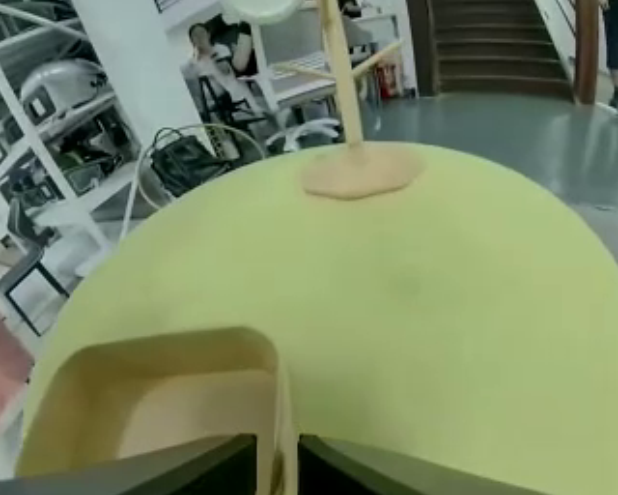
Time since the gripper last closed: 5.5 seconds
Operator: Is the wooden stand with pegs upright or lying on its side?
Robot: Standing upright
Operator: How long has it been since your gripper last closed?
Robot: It has been 5.5 seconds since my gripper last closed.
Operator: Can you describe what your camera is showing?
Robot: I see a round yellow-green table with a tan, open-topped container and a wooden stand with pegs on it, in a room with shelves, seated people and a staircase in the background.
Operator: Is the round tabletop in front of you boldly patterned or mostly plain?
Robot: It is mostly plain, in a yellow-green colour.
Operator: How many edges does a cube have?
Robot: Twelve edges
Operator: How far from the camera would you say the spot at <253, 234> is? (in inches) Just the number.
Robot: 13.0
